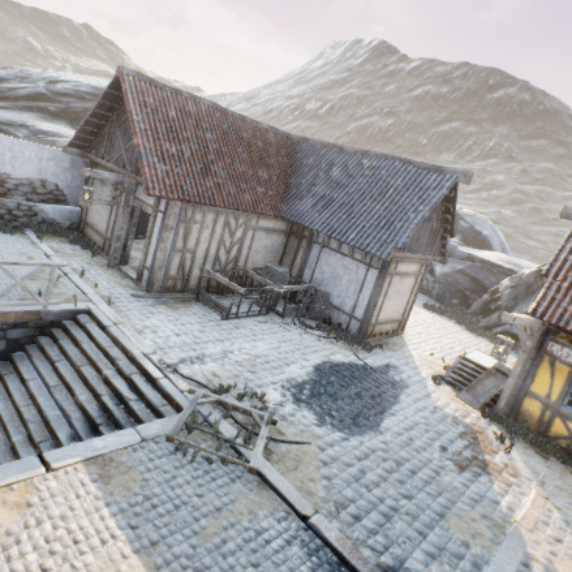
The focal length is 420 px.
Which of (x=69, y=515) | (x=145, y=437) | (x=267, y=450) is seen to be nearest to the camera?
(x=69, y=515)

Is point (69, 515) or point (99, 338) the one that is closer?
point (69, 515)

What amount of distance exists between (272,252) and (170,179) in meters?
5.12

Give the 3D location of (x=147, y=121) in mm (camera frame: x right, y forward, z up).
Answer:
(-4004, 11553, 4763)

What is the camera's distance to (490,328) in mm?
20042

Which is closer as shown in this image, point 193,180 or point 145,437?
point 145,437

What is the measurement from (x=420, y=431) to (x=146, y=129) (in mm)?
10424

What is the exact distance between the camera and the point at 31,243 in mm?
13217

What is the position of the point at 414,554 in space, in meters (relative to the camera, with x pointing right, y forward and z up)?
(1.81, 6.30, -3.76)

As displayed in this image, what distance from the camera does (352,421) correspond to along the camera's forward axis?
29.9 feet

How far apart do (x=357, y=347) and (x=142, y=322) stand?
6407mm

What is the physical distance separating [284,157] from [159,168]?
21.4ft

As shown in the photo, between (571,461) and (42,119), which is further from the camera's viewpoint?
(42,119)

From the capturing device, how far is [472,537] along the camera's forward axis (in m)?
7.00

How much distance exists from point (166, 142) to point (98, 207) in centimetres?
432

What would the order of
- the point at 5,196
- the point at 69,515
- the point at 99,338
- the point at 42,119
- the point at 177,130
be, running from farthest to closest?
the point at 42,119
the point at 5,196
the point at 177,130
the point at 99,338
the point at 69,515

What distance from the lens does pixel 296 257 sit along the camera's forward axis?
1544cm

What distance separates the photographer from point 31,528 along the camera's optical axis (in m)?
4.87

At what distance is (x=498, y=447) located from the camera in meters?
10.0

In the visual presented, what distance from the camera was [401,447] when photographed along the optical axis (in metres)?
8.77

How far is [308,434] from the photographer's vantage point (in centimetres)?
818

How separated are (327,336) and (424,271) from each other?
472 cm

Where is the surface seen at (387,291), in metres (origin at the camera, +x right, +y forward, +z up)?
(3.25, 13.64, -0.11)
